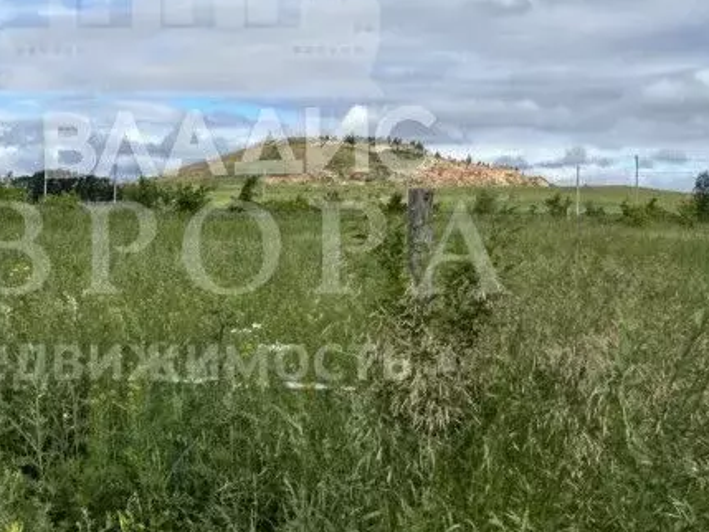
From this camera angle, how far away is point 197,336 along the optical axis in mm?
6173

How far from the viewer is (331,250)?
9.17 metres

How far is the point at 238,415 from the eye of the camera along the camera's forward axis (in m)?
4.59

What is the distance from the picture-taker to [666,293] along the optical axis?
8.16 metres

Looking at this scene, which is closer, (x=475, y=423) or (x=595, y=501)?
(x=595, y=501)

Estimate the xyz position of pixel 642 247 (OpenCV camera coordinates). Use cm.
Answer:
(333, -26, 1380)

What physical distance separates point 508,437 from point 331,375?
1.01 m

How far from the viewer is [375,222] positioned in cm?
760

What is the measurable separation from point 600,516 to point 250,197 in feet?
60.3

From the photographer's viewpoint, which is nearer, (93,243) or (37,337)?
(37,337)

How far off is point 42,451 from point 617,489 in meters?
2.18

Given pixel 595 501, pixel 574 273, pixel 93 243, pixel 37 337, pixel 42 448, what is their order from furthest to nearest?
pixel 93 243, pixel 574 273, pixel 37 337, pixel 42 448, pixel 595 501

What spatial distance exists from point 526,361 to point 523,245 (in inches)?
132

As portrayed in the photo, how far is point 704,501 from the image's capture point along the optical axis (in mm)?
3691

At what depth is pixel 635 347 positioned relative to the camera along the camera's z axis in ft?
16.4

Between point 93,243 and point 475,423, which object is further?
point 93,243

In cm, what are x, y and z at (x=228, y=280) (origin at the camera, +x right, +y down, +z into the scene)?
(-109, 13, 951)

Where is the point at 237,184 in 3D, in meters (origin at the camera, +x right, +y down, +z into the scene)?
(-3.03, -2.10, 28.36)

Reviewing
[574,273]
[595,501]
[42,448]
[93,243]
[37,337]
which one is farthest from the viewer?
[93,243]

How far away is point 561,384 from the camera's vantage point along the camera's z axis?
16.9ft

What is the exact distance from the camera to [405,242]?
19.6ft

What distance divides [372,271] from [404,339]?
1.34 m

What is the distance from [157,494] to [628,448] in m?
1.64
